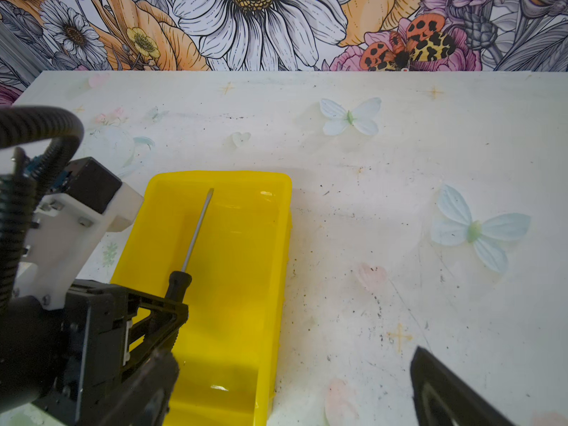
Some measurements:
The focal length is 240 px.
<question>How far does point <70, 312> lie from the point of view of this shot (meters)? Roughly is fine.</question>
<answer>0.14 meters from the camera.</answer>
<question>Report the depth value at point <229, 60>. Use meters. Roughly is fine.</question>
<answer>Maybe 0.52 meters.</answer>
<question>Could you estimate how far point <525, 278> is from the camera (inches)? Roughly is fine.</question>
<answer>It's roughly 10 inches from the lens.</answer>
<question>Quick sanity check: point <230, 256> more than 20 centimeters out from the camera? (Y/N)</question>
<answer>Y.</answer>
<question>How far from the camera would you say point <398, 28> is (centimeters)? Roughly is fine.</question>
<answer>40 centimeters, roughly.</answer>
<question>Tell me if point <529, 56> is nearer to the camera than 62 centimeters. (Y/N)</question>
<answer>Y.</answer>
